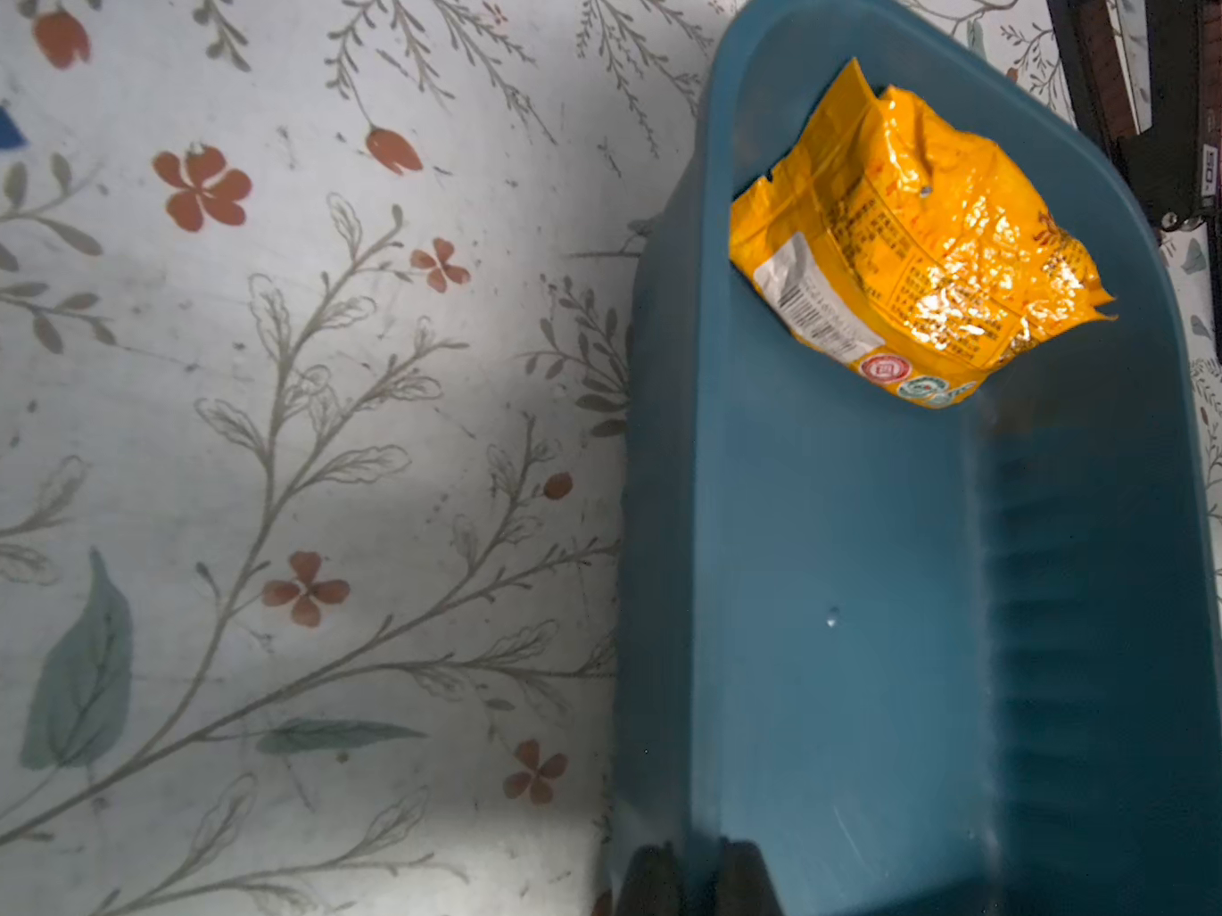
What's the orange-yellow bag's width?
8.5 cm
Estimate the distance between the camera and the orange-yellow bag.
15.2 cm
